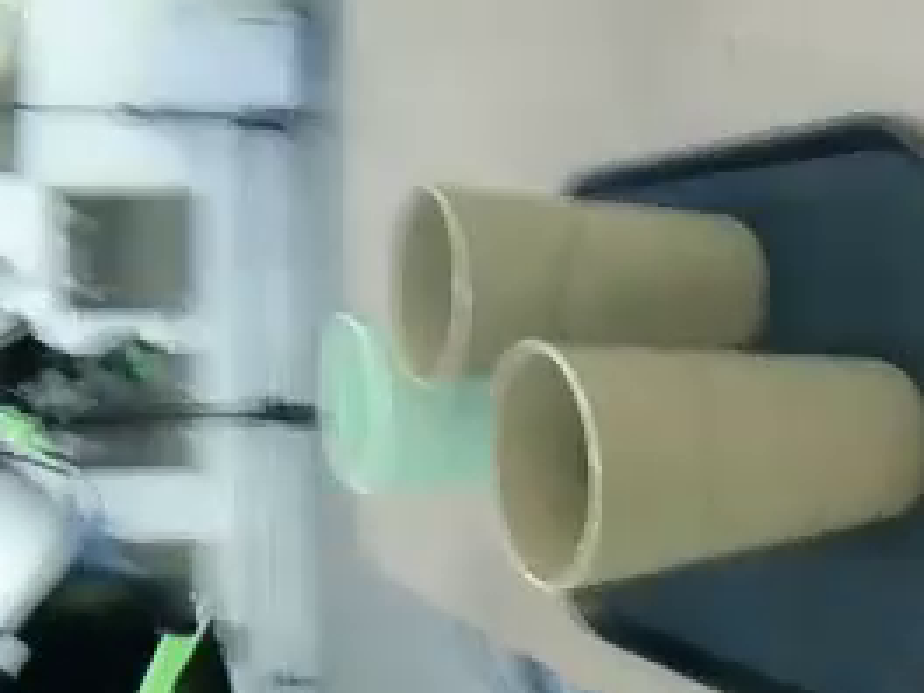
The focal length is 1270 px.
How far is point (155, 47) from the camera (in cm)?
415.9
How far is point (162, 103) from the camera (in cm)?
412.6
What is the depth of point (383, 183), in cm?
105.8
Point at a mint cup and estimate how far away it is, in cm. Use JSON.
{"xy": [393, 428], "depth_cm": 59.8}
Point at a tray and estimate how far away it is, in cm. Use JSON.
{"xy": [799, 628], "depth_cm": 56.3}
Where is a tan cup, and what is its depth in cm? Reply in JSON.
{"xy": [642, 463], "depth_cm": 41.5}
